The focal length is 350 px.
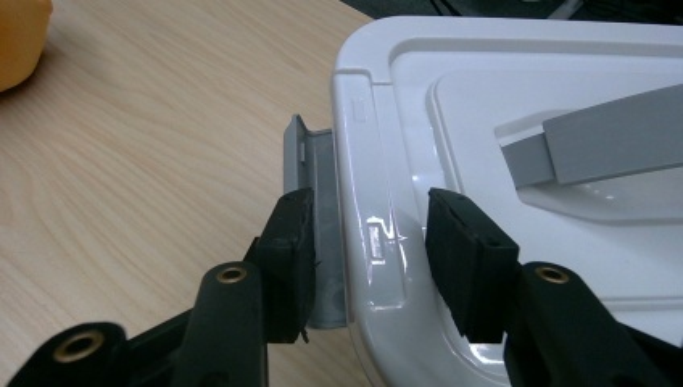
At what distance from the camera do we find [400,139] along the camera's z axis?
13.3cm

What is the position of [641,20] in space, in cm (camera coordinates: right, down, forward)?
(137.4, -78.9, 159.1)

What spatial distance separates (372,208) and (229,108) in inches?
9.14

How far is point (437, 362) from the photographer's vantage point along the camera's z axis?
3.37 inches

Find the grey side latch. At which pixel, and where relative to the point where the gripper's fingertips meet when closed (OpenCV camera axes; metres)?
[322, 170], offset (-0.016, -0.016, 0.034)

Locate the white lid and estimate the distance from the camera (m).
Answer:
[498,79], 0.179 m

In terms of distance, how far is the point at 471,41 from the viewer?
178mm

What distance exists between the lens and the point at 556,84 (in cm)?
18.4

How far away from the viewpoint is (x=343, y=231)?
10.4 centimetres

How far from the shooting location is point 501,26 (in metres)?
0.183

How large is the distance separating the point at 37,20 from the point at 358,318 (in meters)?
0.348

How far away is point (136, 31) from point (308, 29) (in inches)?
6.60

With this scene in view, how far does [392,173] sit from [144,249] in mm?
191

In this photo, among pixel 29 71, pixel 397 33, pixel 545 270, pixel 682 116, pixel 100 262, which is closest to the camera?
pixel 545 270

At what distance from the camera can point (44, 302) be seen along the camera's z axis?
211mm

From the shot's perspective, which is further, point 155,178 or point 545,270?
point 155,178

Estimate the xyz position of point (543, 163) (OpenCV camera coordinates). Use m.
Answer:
(0.081, -0.012, 0.140)

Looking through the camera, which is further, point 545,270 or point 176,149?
point 176,149

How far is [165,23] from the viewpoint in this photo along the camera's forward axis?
34.8cm
